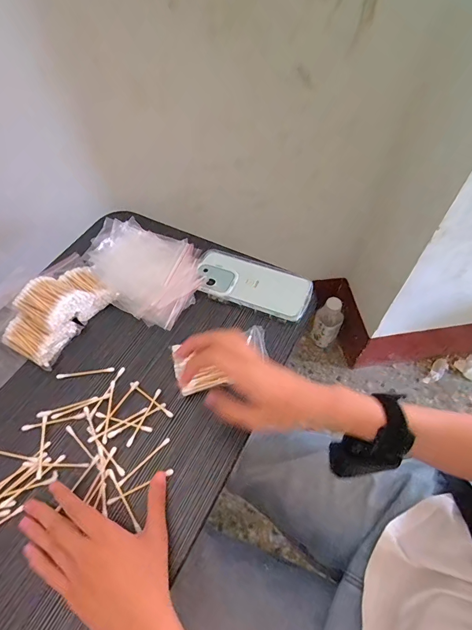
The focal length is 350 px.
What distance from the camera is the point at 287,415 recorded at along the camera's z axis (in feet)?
1.02

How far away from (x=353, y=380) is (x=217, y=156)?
0.64 metres

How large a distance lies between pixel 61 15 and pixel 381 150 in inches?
21.38

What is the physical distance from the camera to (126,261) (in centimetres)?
49.1

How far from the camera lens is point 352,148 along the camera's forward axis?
70.2cm

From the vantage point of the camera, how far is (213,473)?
370mm

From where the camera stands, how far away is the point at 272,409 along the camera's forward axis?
31.1 centimetres

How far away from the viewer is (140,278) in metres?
0.48

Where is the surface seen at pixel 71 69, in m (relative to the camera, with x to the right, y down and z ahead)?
(-0.244, -0.363, 0.522)

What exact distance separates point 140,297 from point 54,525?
0.869 feet

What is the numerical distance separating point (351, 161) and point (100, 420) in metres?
0.68

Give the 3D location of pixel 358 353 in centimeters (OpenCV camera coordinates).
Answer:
(32.8, 10.3, 94.3)

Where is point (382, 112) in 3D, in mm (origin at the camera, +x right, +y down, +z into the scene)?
(230, -317, 551)

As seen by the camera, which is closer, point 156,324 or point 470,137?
point 156,324

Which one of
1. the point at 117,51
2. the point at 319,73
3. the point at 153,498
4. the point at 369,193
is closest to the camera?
the point at 153,498

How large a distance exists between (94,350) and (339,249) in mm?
629

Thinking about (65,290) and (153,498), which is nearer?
(153,498)

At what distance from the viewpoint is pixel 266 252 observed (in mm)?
857

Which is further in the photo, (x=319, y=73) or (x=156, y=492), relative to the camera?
(x=319, y=73)

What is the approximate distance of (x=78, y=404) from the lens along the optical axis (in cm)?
41.3

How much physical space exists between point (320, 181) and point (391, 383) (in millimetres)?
537

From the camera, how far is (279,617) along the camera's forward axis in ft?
1.32

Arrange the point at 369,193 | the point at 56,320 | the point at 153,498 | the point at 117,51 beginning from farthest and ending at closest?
1. the point at 369,193
2. the point at 117,51
3. the point at 56,320
4. the point at 153,498
